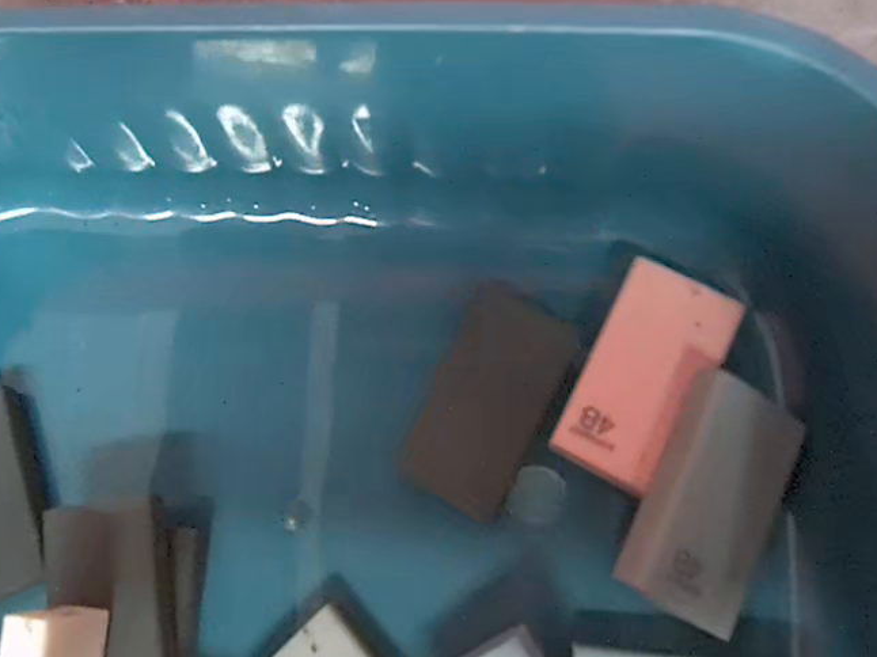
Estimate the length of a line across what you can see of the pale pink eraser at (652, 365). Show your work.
True size: about 4.4 cm
Edges: (600, 474), (693, 281)
Size in the image = sqrt((693 - 600)^2 + (474 - 281)^2) = 214 px
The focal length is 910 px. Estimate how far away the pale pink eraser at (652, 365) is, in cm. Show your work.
Depth = focal length * true size / size in the image = 910 * 4.4 / 214 = 18.7 cm
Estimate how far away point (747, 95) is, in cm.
16.4
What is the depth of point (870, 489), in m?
0.18
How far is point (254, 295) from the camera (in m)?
0.22
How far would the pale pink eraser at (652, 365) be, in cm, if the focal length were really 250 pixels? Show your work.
Depth = focal length * true size / size in the image = 250 * 4.4 / 214 = 5.1 cm
